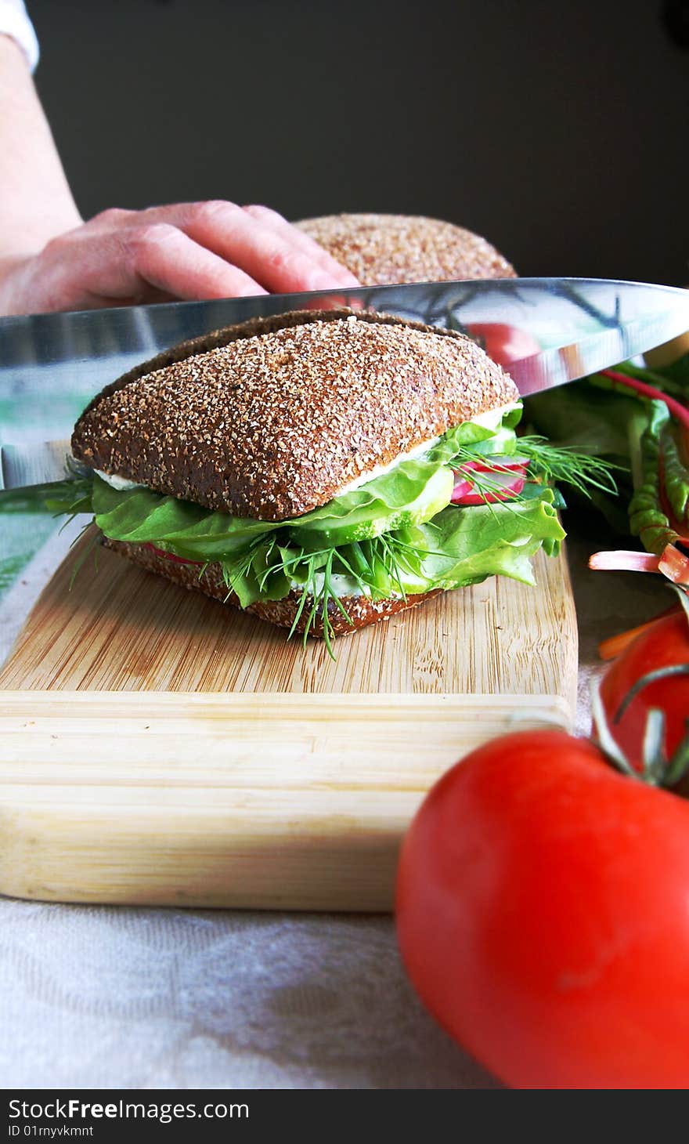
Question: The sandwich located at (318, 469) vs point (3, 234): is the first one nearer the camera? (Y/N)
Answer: Y

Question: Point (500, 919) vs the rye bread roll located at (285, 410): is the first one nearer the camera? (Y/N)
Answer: Y

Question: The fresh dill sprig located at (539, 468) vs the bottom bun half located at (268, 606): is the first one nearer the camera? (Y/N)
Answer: N

